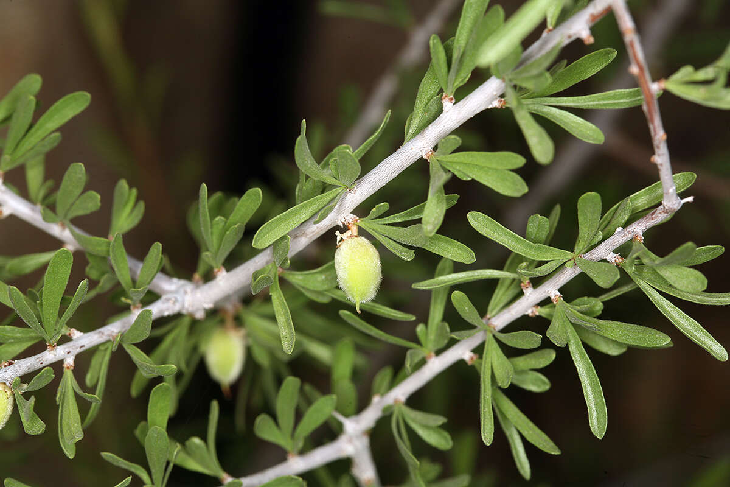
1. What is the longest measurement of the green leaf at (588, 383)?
1.6cm
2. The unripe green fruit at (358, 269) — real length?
1.0cm
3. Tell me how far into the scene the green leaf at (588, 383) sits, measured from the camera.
13.5cm
